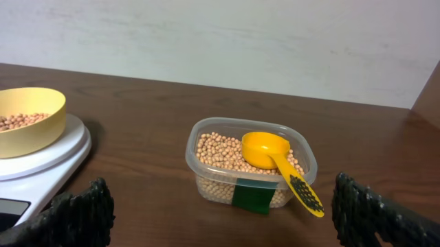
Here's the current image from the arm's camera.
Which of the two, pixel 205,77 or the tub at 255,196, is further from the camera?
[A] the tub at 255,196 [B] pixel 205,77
B
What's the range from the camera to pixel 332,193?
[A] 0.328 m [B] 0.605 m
A
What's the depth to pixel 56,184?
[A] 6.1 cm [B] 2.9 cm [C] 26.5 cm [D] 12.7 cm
C
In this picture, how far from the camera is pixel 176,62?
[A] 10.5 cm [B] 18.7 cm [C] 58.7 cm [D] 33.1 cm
C
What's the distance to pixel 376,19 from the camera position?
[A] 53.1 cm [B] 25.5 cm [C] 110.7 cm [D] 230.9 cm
A
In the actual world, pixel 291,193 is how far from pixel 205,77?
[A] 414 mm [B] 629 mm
A
